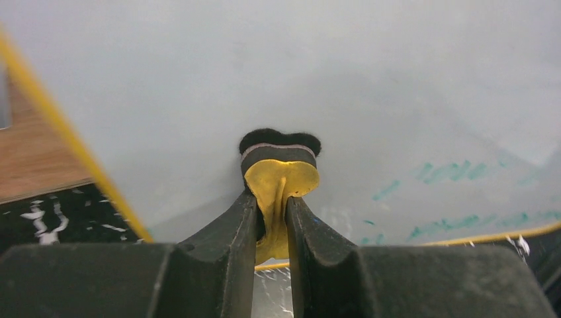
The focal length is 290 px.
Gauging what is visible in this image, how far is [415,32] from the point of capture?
0.11 meters

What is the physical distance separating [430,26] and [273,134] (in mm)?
76

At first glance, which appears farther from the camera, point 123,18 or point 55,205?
point 55,205

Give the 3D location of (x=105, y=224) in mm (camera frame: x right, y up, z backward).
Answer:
(-145, -54, -243)

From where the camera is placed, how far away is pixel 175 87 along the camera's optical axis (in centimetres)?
11.1

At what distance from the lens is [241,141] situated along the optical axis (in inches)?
5.21

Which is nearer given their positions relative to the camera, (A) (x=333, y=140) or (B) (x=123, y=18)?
(B) (x=123, y=18)

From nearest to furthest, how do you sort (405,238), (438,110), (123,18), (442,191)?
1. (123,18)
2. (438,110)
3. (442,191)
4. (405,238)

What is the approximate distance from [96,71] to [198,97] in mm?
37

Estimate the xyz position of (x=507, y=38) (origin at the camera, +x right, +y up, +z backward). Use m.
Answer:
(0.097, 0.052, -0.118)

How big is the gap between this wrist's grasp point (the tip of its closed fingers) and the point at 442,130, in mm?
98

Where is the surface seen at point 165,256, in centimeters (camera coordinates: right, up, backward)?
(-1.3, -1.1, -3.3)

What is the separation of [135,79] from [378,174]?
13.5 cm

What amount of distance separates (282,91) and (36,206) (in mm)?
242

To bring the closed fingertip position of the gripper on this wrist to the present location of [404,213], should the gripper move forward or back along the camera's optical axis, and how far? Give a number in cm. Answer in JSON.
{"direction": "forward", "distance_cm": 5.4}

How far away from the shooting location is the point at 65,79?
10.4 cm

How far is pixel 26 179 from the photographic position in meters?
0.23

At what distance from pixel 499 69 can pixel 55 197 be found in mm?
320

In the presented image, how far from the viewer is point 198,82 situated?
0.11 meters

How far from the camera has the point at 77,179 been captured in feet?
0.79

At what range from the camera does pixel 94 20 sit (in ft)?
0.30

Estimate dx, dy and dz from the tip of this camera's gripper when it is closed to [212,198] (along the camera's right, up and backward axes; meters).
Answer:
(-0.032, -0.002, -0.006)

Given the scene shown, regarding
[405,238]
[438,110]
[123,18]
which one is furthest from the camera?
[405,238]

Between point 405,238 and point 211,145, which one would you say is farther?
point 405,238

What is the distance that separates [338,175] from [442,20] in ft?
0.29

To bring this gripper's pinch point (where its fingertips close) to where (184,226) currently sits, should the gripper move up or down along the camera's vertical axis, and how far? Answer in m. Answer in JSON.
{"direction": "down", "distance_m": 0.020}

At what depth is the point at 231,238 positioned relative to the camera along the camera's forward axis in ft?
0.27
